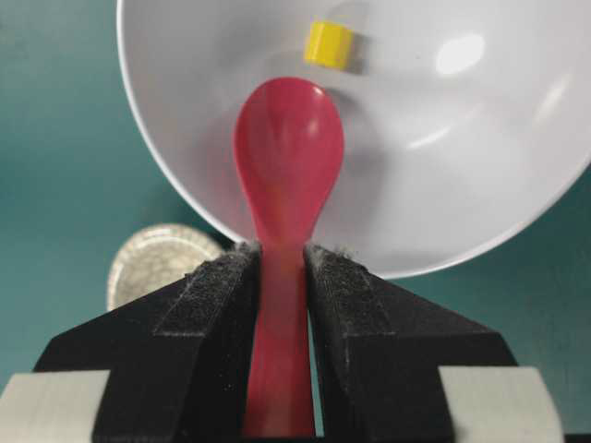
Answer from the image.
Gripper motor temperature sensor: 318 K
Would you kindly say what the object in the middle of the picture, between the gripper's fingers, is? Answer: A red spoon
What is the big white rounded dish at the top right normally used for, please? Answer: Holding or serving food
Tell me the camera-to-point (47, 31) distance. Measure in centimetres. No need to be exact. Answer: 26cm
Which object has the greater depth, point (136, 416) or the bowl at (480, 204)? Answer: the bowl at (480, 204)
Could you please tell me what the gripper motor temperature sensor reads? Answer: The gripper motor temperature sensor reads 318 K.
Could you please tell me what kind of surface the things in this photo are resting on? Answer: A plain teal-green surface
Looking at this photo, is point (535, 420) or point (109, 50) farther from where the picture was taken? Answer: point (109, 50)
